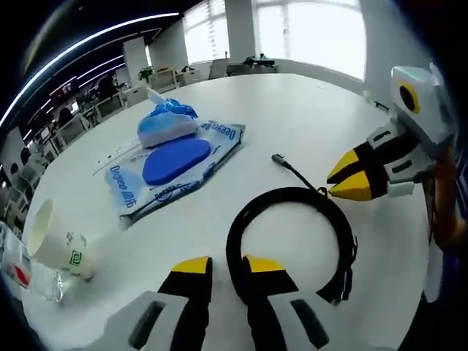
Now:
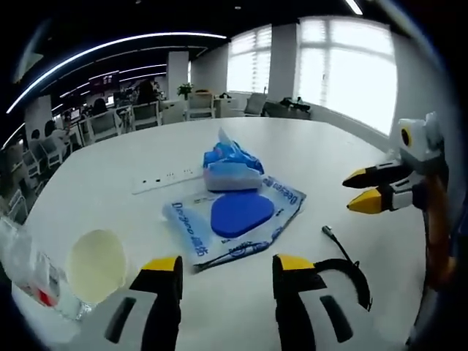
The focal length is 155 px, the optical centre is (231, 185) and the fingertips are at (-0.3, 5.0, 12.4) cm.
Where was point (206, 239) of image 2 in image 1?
[137, 191]
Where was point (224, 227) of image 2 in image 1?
[153, 176]
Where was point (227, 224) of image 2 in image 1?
[157, 173]
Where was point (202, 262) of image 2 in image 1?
[130, 213]
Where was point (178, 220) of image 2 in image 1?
[113, 180]
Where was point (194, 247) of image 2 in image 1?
[124, 200]
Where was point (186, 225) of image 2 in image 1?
[118, 182]
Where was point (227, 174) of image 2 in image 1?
[157, 127]
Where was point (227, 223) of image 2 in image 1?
[157, 172]
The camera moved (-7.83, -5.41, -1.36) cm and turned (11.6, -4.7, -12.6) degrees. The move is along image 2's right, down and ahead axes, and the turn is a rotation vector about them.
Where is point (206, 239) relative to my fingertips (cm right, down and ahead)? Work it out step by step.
In image 1: (137, 191)
Lens distortion: too large to triangulate
Depth ≈ 19.7 cm
Right of the camera ≈ -3.3 cm
Down from the camera ≈ 7.3 cm
Offset = (right, down, depth) − fingertips = (-3.3, 7.3, 19.7) − (-0.3, 5.0, 12.4) = (-3.0, 2.3, 7.3) cm
If I closed now, would that point be between the fingertips? no
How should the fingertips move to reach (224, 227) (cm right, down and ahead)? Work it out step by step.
In image 1: (153, 176)
Lens distortion: too large to triangulate
Depth ≈ 21.5 cm
Right of the camera = (x − centre x) × depth / focal length = (224 − 231) × 21.5 / 155 = -1.0 cm
Down from the camera = (y − centre y) × depth / focal length = (227 − 185) × 21.5 / 155 = 5.8 cm
Offset = (right, down, depth) − fingertips = (-1.0, 5.8, 21.5) − (-0.3, 5.0, 12.4) = (-0.7, 0.8, 9.1) cm
If I closed now, would that point be between the fingertips? no
